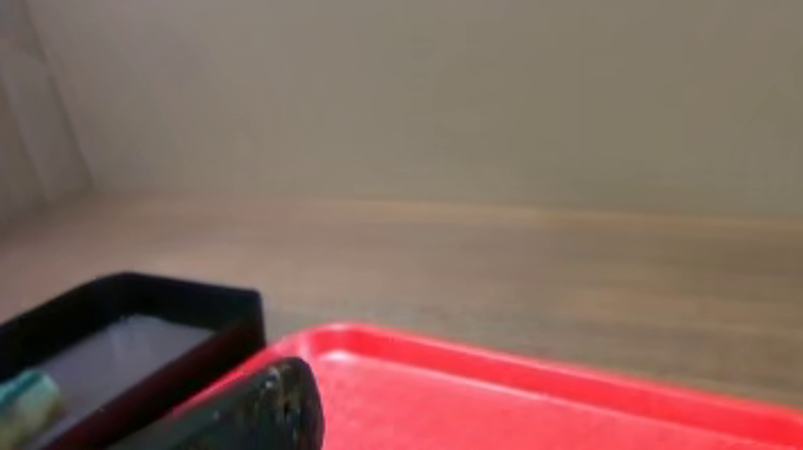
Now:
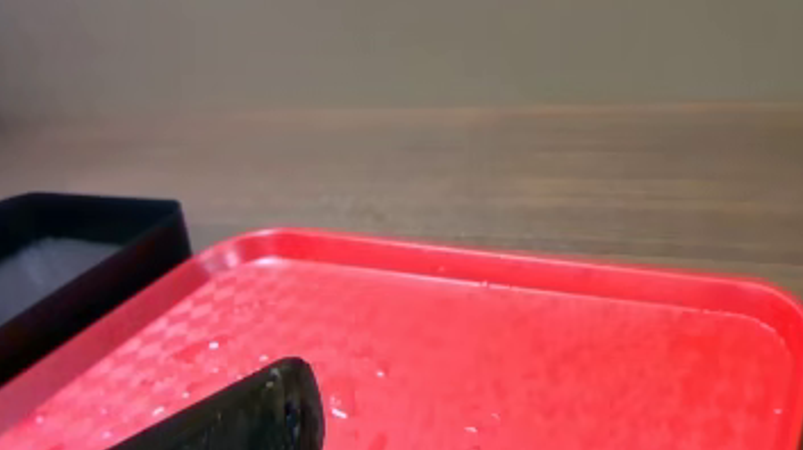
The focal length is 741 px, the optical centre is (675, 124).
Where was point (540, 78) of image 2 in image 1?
[599, 185]
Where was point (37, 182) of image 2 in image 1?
[126, 257]
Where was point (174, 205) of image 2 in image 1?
[255, 295]
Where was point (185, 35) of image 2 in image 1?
[271, 123]
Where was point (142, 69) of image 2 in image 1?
[228, 151]
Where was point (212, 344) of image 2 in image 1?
hidden
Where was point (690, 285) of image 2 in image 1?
[742, 415]
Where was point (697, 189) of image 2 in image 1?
[748, 311]
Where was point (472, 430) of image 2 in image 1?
out of view
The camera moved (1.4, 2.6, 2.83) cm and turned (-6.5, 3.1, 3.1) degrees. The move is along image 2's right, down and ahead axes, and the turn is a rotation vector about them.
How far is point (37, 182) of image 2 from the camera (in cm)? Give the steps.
Match in image 1: (126, 257)
Lens distortion: too large to triangulate
Depth by eye ≈ 66.6 cm
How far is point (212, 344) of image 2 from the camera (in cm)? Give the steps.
Match in image 1: hidden, so can't triangulate
Depth by eye ≈ 41.2 cm
